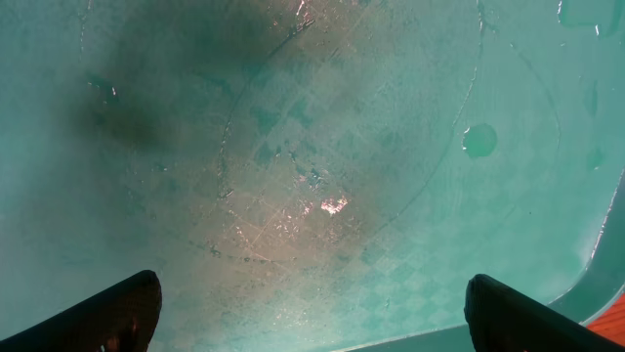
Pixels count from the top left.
Q1. How far away does the spot at pixel [607, 197] sit from the point where this was shot?
A1. 181 mm

Q2. what is the distance from camera to the spot at pixel [541, 228] minus the distance to the spot at pixel [170, 205]
A2. 46 mm

Q3. Can you measure the spot at pixel [607, 197] to the spot at pixel [541, 228]?
A3. 42 mm

Q4. camera to the spot at pixel [157, 311] longer than camera to the spot at pixel [221, 291]?
A4. No

Q5. Is the spot at pixel [463, 219] in excess of 330 mm from the lens?
A5. No

